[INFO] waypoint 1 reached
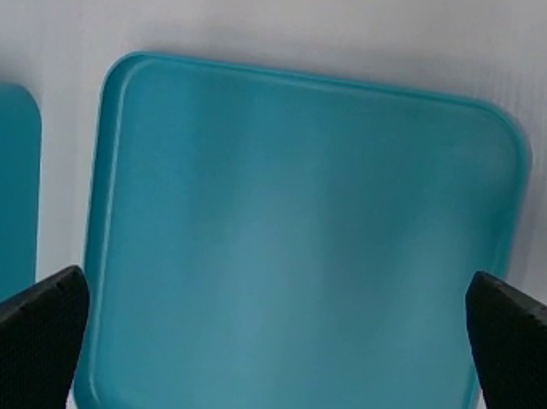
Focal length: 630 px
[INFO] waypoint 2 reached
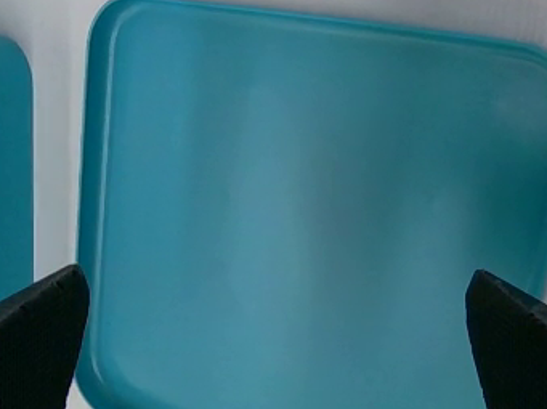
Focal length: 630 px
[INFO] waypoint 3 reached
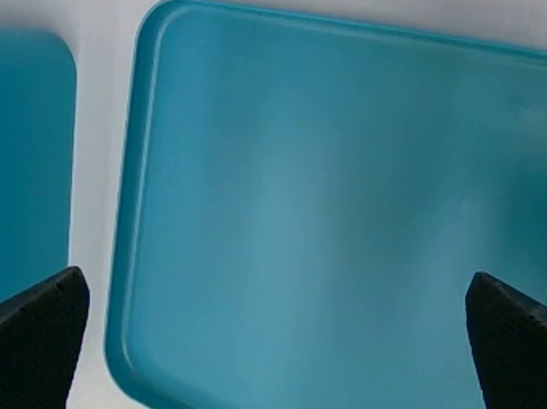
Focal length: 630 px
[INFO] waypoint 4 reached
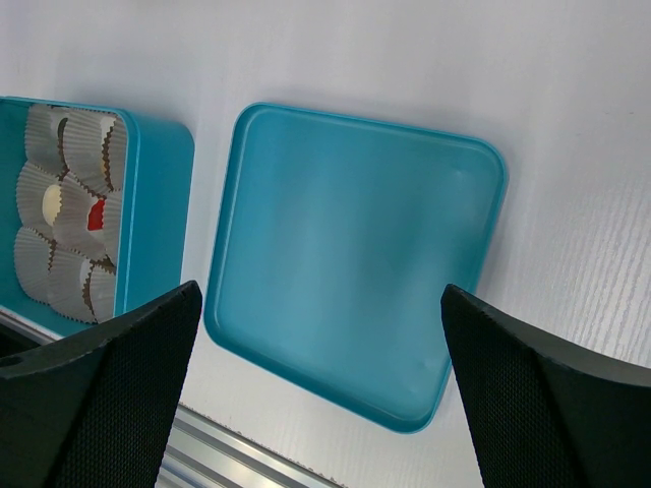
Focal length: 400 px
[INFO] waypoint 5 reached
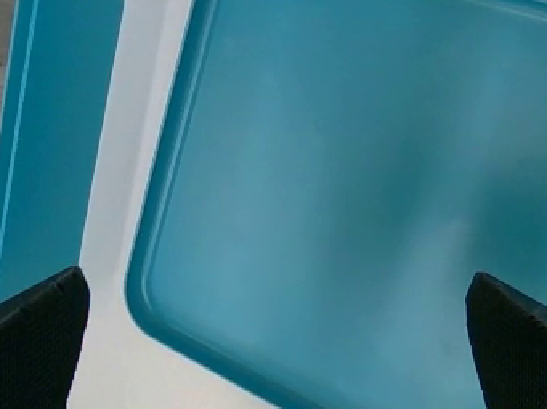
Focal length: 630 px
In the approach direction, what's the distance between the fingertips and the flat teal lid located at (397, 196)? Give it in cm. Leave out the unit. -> 8.3
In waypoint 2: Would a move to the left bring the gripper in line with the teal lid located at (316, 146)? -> nope
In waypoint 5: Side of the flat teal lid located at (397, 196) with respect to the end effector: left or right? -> right
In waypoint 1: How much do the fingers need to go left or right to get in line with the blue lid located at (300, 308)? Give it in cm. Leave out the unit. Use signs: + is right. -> 0.9
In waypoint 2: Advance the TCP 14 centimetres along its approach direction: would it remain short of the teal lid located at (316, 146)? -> nope
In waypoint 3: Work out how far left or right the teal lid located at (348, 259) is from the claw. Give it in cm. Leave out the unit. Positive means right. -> 2.7
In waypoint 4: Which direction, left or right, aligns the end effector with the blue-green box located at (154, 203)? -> left
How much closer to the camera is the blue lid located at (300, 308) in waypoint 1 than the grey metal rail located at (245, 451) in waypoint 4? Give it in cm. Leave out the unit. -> 5.3
